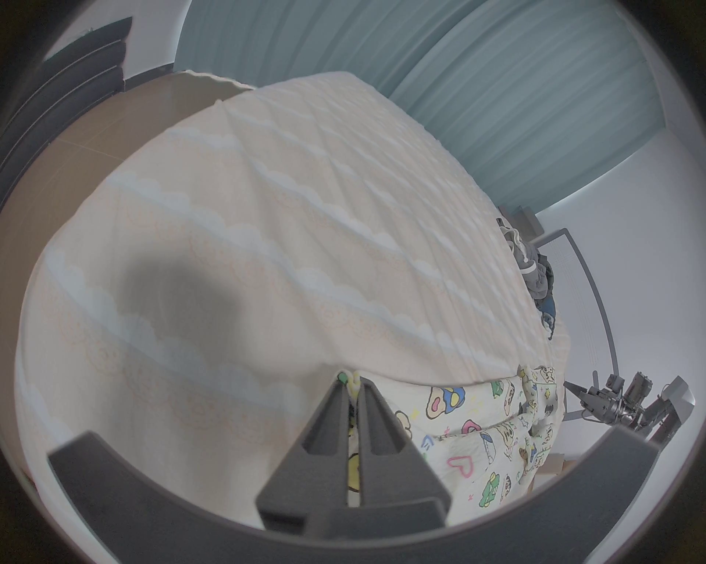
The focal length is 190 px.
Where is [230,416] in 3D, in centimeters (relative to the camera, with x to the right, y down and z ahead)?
(-6.0, 6.6, 7.1)

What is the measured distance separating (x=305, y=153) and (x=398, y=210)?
5.17 inches

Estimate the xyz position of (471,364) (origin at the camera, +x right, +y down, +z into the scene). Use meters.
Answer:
(0.141, 0.098, 0.191)

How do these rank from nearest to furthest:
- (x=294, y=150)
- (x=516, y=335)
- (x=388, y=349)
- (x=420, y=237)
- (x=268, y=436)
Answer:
(x=268, y=436) → (x=388, y=349) → (x=294, y=150) → (x=420, y=237) → (x=516, y=335)

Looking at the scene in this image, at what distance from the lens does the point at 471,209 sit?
1.532ft

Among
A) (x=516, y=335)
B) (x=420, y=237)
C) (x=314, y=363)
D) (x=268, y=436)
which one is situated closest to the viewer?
(x=268, y=436)

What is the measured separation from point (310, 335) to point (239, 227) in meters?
0.09

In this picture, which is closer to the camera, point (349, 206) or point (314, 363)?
point (314, 363)

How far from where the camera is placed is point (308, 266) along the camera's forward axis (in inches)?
5.14

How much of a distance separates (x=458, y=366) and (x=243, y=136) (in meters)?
0.33

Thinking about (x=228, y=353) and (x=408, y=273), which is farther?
(x=408, y=273)

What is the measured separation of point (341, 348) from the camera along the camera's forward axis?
12.0cm

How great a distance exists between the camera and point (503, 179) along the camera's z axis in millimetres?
1191

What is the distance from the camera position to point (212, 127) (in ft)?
0.42

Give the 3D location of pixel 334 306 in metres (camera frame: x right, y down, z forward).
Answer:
(-0.012, 0.017, 0.129)

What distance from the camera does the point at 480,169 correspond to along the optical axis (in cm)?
117.5

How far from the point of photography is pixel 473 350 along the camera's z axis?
20.5 cm

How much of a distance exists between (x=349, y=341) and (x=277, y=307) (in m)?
0.05

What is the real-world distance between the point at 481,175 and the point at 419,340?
5.585 feet

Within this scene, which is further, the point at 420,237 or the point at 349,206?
the point at 420,237

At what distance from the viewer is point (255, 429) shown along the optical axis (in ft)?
0.24

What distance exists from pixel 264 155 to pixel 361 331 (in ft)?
0.59

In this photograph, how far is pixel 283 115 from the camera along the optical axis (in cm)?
19.5
